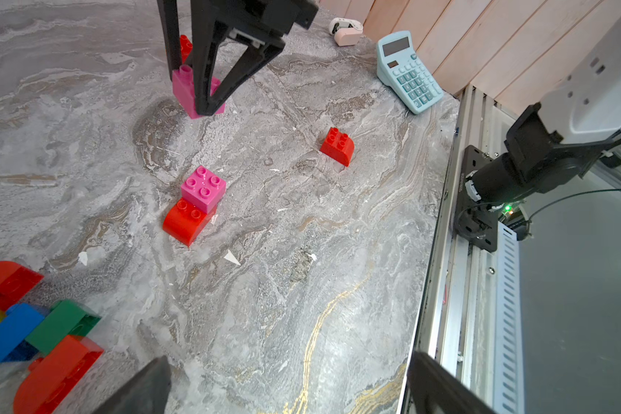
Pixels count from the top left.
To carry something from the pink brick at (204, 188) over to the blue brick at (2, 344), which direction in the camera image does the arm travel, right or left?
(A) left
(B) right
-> A
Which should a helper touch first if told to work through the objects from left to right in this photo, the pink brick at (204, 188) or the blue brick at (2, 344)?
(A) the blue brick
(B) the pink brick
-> A
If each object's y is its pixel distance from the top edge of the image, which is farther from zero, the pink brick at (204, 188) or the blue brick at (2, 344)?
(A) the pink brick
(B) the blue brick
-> B
